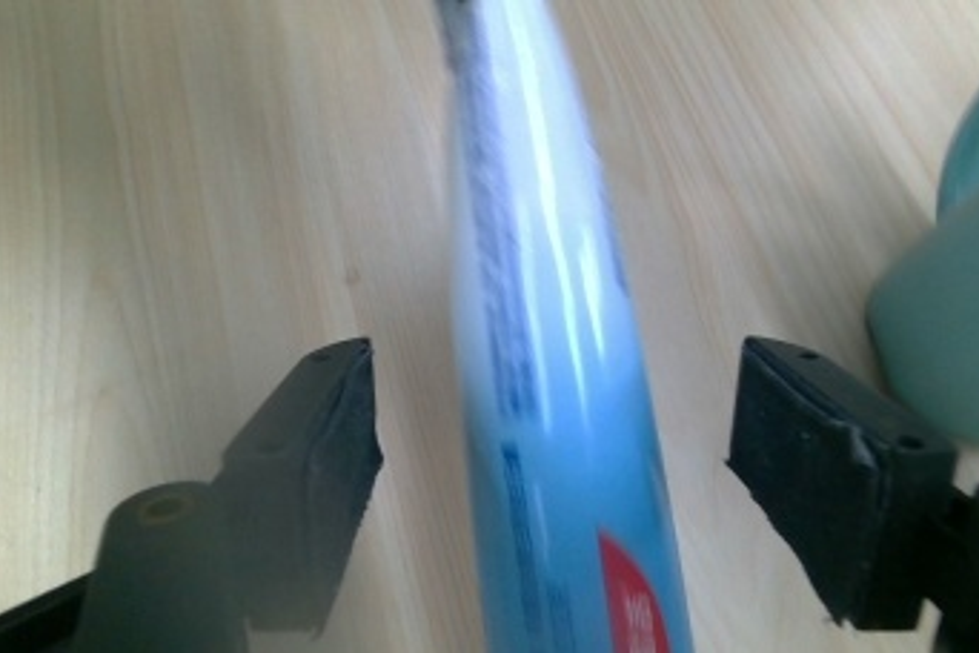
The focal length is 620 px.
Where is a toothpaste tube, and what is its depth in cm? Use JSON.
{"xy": [588, 625], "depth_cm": 9.7}
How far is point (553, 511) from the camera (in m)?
0.098
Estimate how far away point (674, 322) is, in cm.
20.9
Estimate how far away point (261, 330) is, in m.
0.198
